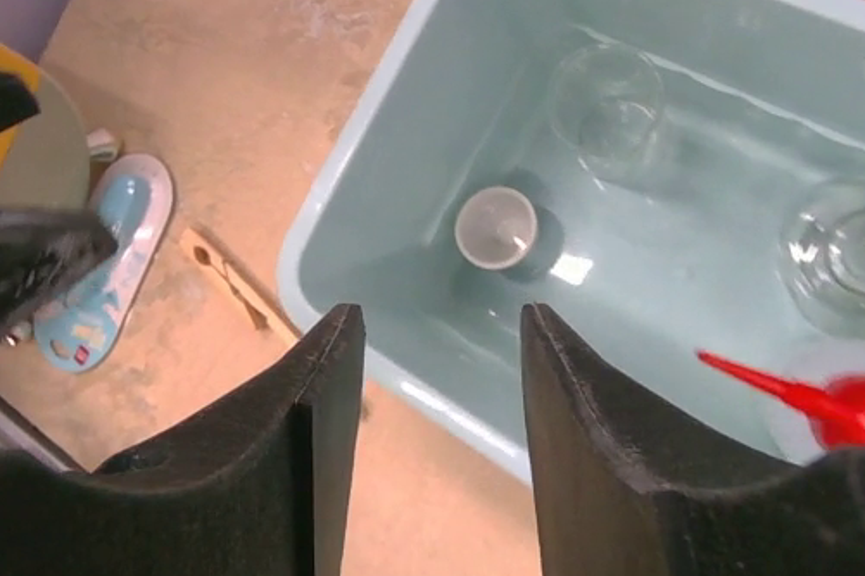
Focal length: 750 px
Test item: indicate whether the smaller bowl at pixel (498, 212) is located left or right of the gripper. Right.
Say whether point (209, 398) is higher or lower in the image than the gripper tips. Lower.
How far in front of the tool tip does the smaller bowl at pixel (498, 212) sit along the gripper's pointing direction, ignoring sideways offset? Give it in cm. 19.1cm.
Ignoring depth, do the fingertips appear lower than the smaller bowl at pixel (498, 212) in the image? Yes.
